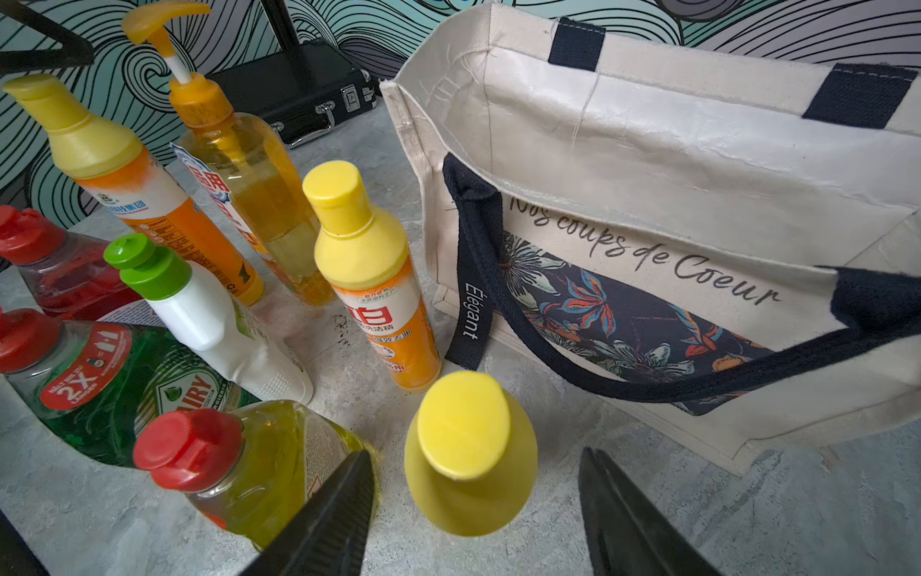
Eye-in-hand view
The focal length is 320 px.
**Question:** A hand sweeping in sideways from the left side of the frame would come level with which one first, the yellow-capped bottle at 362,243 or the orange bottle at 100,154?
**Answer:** the orange bottle

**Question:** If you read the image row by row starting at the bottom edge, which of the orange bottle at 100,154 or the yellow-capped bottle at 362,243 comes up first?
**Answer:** the yellow-capped bottle

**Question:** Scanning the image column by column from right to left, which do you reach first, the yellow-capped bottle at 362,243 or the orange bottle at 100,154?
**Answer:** the yellow-capped bottle

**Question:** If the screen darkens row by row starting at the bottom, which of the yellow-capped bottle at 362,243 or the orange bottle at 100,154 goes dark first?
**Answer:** the yellow-capped bottle

